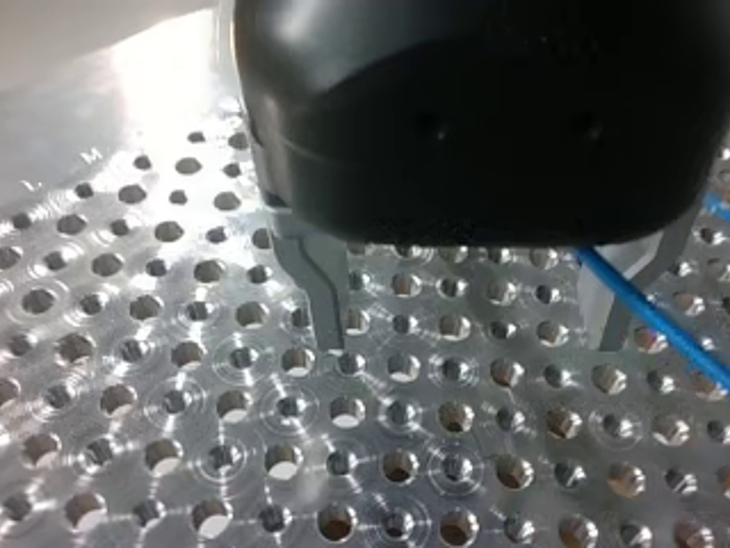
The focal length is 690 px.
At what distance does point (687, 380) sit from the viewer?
186 mm

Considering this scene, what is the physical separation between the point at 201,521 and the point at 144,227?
9.3 centimetres

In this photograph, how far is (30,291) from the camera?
0.20 m

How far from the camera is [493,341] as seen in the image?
192mm

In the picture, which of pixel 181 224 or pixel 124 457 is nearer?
pixel 124 457

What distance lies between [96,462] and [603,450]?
124 mm

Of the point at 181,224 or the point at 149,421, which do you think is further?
the point at 181,224

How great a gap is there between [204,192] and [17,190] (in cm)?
5.5

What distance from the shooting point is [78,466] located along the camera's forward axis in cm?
16.8

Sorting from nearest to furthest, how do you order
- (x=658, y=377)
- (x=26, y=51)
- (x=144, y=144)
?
(x=658, y=377) → (x=144, y=144) → (x=26, y=51)

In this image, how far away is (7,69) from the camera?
10.24 inches

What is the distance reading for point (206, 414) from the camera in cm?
17.7

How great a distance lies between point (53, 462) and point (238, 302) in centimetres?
6.0

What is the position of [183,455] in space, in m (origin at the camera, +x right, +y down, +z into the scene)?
(-0.044, 0.044, 0.170)

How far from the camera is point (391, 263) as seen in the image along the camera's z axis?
0.21m

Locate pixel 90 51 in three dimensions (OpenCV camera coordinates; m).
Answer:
(-0.101, -0.082, 0.269)

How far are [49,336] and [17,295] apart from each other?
18mm

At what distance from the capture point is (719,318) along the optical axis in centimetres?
19.9

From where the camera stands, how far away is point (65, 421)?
0.575 feet

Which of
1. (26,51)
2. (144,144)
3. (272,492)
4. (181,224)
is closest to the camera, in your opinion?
(272,492)

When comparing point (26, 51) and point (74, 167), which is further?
point (26, 51)

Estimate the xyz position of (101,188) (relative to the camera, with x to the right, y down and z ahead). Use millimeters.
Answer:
(-81, -26, 224)
